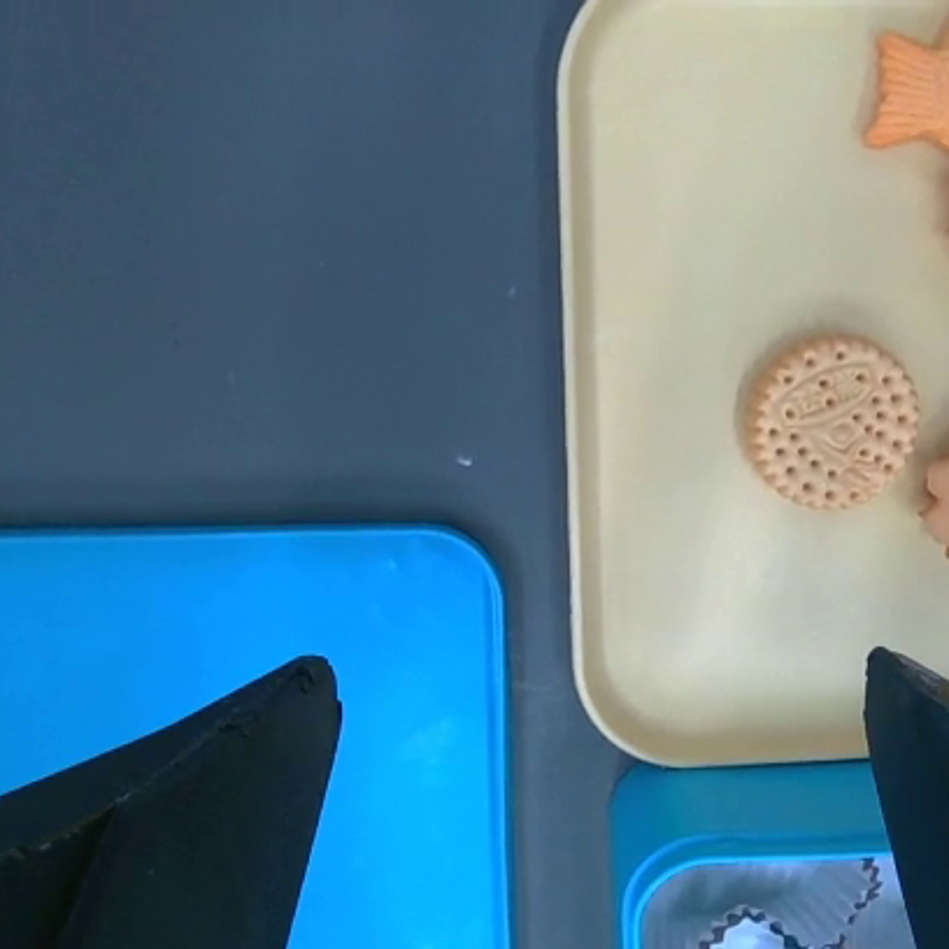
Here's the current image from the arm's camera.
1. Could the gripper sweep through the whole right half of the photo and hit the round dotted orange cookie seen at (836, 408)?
yes
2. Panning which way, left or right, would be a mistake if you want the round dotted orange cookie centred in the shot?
left
